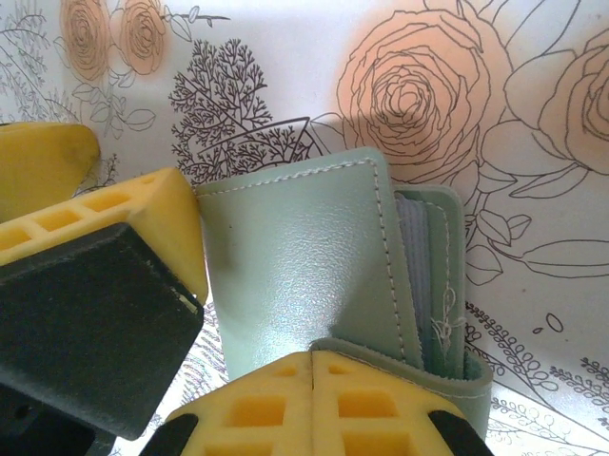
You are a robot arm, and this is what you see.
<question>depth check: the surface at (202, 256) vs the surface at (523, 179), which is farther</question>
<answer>The surface at (202, 256)</answer>
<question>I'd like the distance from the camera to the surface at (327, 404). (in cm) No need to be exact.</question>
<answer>7 cm</answer>
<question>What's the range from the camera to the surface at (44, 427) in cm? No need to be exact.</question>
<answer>8 cm</answer>
